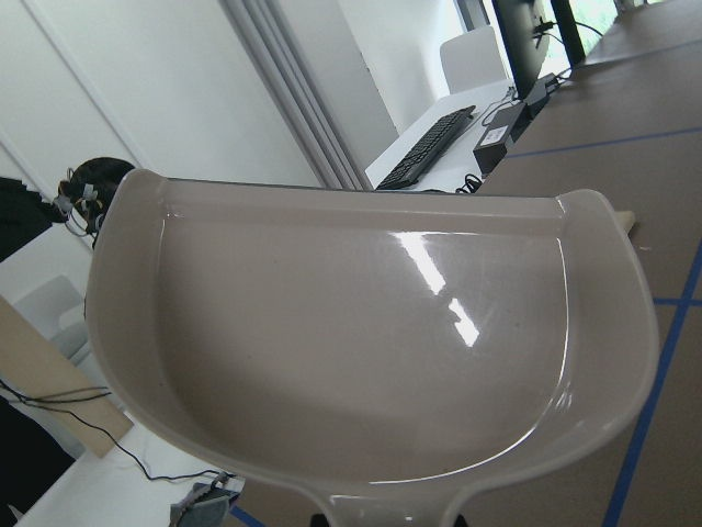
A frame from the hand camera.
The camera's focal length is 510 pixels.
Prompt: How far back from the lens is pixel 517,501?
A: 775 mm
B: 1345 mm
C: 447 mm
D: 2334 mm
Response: C

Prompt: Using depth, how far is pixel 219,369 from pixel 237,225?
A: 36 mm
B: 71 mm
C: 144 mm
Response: B

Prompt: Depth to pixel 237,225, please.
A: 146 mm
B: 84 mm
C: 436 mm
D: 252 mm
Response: D

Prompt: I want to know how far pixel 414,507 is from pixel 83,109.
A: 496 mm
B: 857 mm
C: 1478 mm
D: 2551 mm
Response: D

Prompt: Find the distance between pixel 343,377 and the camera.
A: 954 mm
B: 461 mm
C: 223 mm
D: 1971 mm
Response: C

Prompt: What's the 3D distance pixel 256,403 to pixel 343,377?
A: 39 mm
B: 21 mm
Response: A

